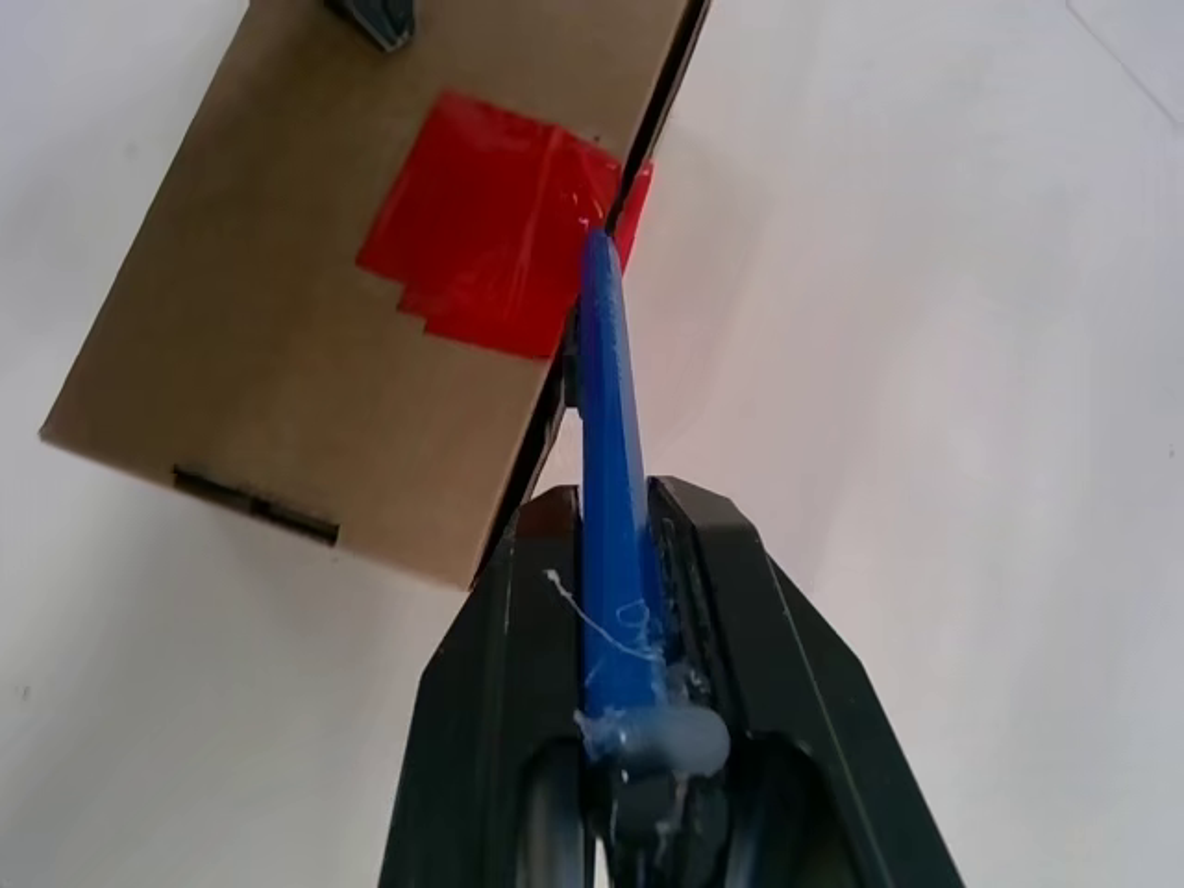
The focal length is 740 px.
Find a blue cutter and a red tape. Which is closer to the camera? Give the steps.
Blue cutter: at (611, 481), depth ≈ 8.0 cm
Red tape: at (493, 224), depth ≈ 13.5 cm
Comparison: 8.0 < 13.5
Closer: blue cutter
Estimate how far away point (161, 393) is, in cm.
12.7
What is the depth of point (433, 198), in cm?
13.6
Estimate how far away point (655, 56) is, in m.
0.14
